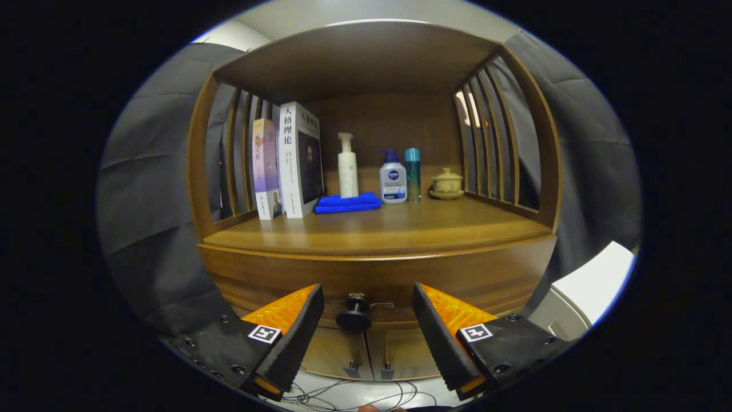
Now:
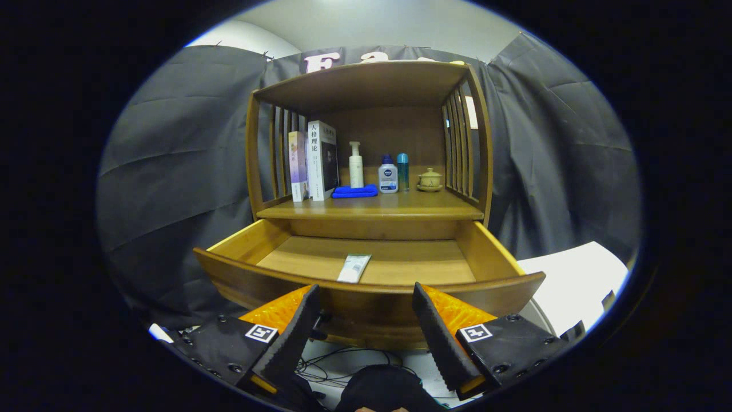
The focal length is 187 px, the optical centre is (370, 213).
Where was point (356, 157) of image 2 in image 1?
[348, 154]
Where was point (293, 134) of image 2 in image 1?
[258, 122]
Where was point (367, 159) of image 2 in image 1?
[362, 158]
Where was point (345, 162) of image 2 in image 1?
[332, 163]
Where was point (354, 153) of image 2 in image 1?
[345, 149]
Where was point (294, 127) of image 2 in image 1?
[265, 117]
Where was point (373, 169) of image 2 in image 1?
[371, 171]
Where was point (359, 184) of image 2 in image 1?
[353, 192]
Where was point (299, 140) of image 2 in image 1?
[268, 131]
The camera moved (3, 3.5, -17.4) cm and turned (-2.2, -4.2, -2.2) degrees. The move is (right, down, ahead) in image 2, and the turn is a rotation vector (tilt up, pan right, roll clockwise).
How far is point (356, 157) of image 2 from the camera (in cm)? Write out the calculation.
Same point in image 1: (348, 154)
Lens distortion: too large to triangulate
Estimated depth ≈ 57.0 cm
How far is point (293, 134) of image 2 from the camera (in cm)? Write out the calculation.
Same point in image 1: (258, 122)
Lens distortion: too large to triangulate
Estimated depth ≈ 47.1 cm
